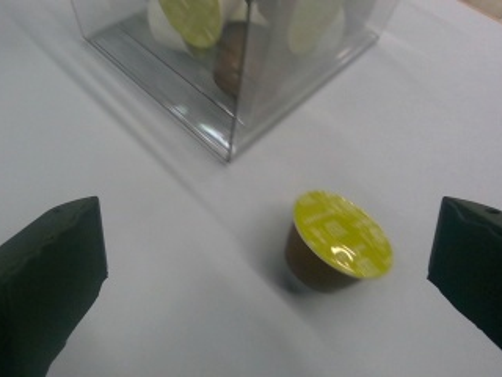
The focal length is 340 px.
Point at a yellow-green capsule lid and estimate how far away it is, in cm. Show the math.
Position in the image: (339, 231)
Opposite edges: (300, 197), (384, 272)
Span in pixels = sqrt((384 - 300)^2 + (272 - 197)^2) = 113 px
True span ≈ 5.1 cm
Depth = focal length * true span / span in pixels = 340 * 5.1 / 113 = 15.3 cm
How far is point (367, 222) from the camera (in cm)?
17.0
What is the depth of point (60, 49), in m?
0.252
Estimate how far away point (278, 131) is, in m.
0.234
